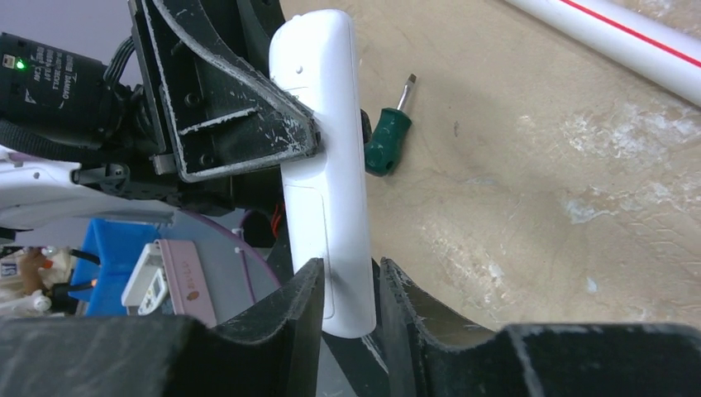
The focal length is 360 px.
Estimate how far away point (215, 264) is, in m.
0.559
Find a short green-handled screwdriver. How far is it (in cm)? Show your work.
Location: (383, 148)
Opposite edges: (380, 118), (406, 131)
Size in pixels = √((406 − 380)² + (131 − 118)²) = 29 px
Actual size ≈ 2.7 cm
Depth = focal length × actual size / size in pixels = 360 × 2.7 / 29 = 33.5 cm
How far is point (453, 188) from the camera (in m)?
0.293
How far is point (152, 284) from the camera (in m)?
0.611
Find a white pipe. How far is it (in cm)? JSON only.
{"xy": [641, 43], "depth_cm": 19.7}
